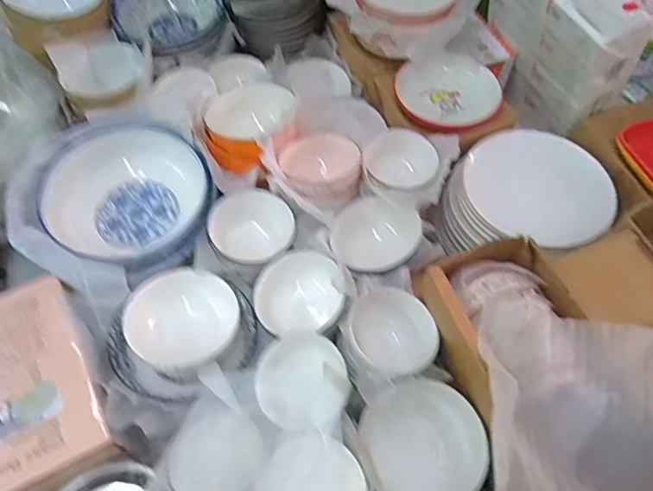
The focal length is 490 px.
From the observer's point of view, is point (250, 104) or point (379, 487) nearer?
point (379, 487)

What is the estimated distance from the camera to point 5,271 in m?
0.846

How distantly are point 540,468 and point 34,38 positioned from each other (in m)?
0.946

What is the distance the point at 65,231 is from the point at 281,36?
52.5 centimetres

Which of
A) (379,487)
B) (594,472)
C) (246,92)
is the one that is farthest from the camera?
(246,92)

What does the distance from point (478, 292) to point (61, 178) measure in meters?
0.633

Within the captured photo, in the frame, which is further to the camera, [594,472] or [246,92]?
[246,92]

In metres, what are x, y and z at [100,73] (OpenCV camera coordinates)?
(-0.389, -0.297, 0.851)

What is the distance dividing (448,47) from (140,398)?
2.398ft

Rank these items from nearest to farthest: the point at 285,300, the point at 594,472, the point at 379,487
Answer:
the point at 594,472 → the point at 379,487 → the point at 285,300

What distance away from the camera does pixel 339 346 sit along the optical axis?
64.2 centimetres

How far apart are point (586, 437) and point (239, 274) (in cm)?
46.0

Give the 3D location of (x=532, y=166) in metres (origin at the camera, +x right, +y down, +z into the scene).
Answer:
(0.339, -0.130, 0.812)

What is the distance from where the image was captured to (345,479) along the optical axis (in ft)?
1.728

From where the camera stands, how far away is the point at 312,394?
0.576m

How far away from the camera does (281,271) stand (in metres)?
0.682

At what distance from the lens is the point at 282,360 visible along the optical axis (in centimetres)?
59.6

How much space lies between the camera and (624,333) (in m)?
0.485

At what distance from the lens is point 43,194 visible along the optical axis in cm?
73.6

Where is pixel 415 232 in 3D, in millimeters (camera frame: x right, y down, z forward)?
(131, -20, 721)

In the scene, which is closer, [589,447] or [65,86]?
[589,447]

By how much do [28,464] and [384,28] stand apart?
2.667ft

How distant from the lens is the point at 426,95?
0.866m
